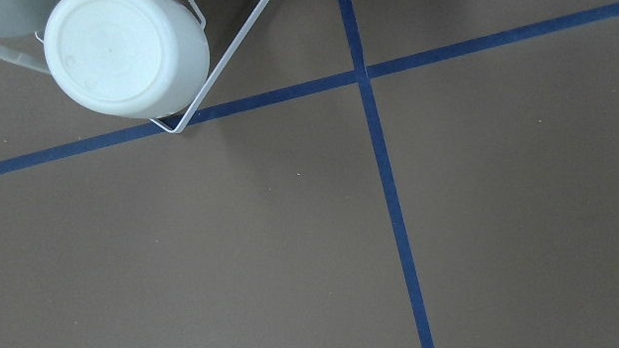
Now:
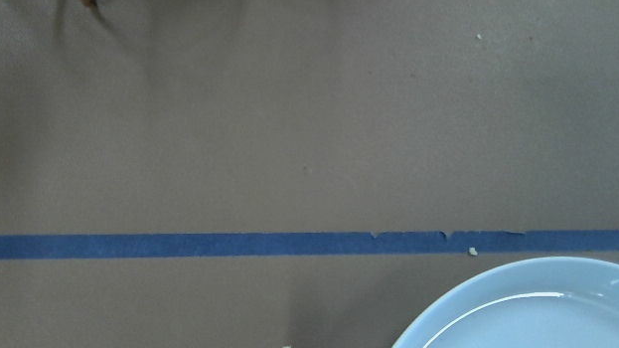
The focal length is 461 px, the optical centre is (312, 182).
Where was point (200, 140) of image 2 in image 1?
out of view
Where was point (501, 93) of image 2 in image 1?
out of view
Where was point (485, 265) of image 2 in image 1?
out of view
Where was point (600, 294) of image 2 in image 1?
out of view
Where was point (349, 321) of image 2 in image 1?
out of view
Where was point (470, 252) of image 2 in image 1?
out of view
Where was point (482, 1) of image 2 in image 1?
out of view
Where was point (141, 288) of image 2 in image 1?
[541, 51]
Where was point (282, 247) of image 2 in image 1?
[609, 12]
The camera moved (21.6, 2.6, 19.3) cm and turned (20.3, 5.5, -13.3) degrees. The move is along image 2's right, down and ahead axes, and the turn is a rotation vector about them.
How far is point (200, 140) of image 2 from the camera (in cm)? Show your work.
In image 1: out of view, so can't triangulate
Depth ≈ 20.6 cm
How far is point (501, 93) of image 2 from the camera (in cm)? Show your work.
In image 1: out of view, so can't triangulate
Depth ≈ 22.7 cm
